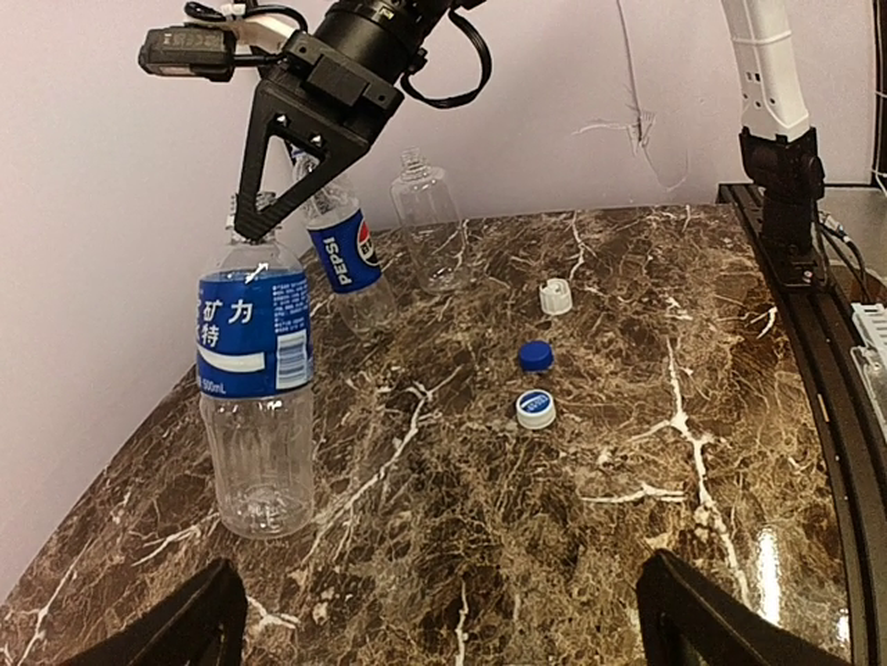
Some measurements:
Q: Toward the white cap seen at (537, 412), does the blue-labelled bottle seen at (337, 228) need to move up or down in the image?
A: down
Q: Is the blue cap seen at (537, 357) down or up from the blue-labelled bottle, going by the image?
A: down
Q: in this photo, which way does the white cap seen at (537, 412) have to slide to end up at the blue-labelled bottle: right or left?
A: left
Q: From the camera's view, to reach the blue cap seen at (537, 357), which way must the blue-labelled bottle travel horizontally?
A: right
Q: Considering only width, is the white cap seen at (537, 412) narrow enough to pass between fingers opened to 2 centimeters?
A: nope
